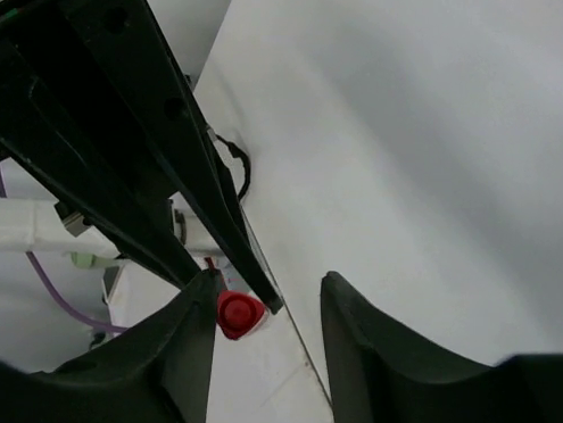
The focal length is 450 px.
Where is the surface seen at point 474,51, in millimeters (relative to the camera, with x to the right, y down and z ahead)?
(152, -126, 351)

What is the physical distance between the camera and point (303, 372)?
1.632ft

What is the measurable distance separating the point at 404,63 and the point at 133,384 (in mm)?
406

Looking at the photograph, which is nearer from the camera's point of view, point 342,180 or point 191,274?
point 191,274

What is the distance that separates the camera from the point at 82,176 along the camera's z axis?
0.145m

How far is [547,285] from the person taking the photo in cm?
30.1

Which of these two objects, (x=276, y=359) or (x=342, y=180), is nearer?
(x=342, y=180)

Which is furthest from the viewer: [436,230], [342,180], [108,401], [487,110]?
[342,180]

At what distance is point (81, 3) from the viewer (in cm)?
13.0

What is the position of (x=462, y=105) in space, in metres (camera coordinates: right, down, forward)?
(0.145, -0.085, 0.359)

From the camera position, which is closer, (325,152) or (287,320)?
(325,152)

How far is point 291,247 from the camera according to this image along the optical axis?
0.529 metres

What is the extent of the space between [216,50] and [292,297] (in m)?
0.415

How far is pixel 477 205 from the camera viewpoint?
34.5 centimetres

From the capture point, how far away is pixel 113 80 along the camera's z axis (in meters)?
0.140

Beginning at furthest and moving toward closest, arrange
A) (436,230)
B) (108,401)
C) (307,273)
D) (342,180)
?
1. (307,273)
2. (342,180)
3. (436,230)
4. (108,401)

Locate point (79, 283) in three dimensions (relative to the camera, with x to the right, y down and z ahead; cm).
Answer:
(-53.5, 19.1, 117.2)

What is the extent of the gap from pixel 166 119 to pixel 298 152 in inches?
15.05

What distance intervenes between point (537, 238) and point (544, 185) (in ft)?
0.119

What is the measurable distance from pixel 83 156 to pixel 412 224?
307mm

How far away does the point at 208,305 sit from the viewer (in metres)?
0.122

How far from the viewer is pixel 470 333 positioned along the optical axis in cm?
34.4

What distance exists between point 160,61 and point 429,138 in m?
0.289
